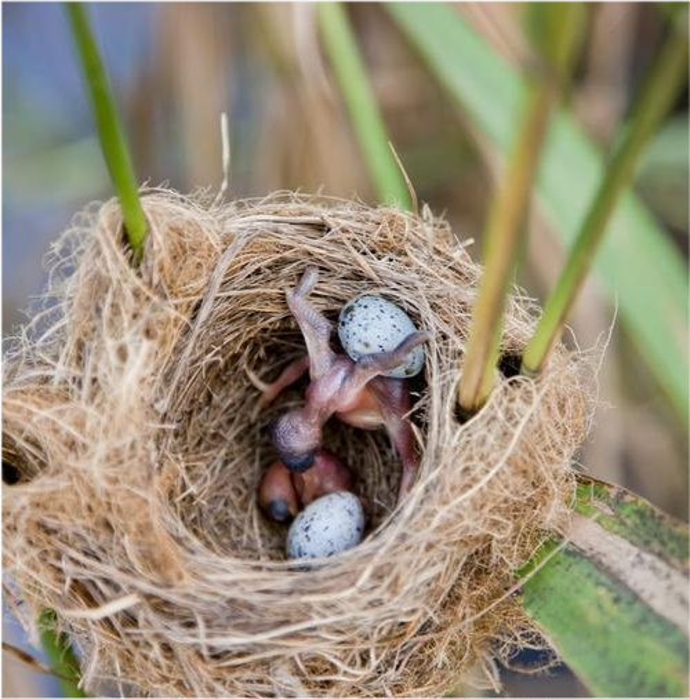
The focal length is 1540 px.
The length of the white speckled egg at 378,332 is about 18 mm.
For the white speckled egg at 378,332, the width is 13 mm.
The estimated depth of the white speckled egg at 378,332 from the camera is 280 mm.
